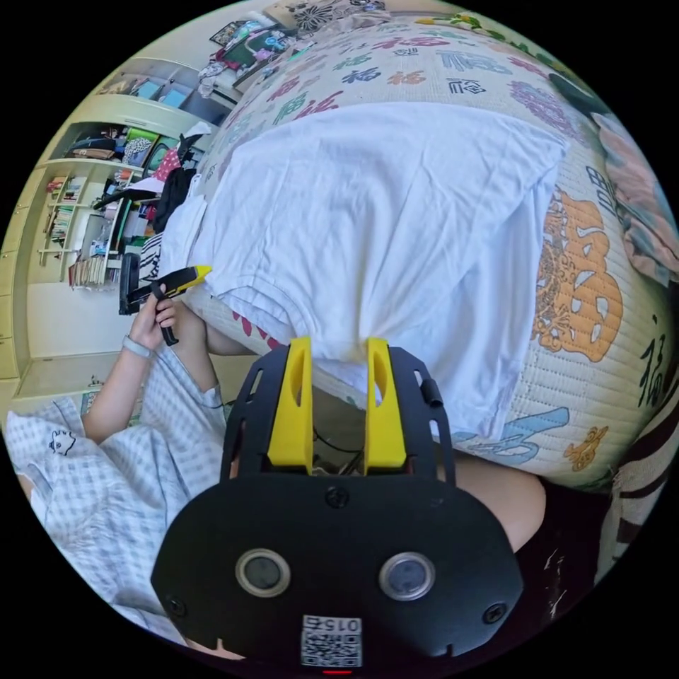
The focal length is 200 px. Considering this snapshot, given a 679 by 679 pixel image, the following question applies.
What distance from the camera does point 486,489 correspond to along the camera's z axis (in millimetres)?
125

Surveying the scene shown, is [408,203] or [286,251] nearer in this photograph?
[408,203]

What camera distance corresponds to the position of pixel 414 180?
5.05 inches

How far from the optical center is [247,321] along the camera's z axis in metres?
0.29

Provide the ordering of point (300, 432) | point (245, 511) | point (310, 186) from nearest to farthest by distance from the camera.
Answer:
point (245, 511) < point (300, 432) < point (310, 186)

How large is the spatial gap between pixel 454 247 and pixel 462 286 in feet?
0.11

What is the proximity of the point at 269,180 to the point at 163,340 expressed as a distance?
36.6cm

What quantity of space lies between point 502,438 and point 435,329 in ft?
0.39

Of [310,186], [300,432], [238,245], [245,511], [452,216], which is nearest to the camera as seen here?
[245,511]

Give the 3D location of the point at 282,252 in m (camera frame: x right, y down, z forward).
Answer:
(-0.070, -0.121, 0.237)

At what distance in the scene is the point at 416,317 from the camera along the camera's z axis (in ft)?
0.50

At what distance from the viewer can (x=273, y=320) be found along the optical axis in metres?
0.26

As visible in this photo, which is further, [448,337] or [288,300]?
[288,300]

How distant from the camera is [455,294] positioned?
0.14 metres

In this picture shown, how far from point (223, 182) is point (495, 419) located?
0.67 metres

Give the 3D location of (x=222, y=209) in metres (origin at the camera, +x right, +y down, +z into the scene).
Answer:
(-0.257, -0.304, 0.342)

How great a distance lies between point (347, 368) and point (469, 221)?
0.18 meters

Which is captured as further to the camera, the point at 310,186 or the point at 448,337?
the point at 310,186

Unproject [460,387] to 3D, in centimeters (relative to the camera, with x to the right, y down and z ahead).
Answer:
(10.5, 3.6, 14.8)

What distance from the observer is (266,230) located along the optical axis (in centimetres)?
25.5

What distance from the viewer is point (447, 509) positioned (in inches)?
1.53

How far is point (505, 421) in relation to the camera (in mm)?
127

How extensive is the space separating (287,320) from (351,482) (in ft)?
0.71
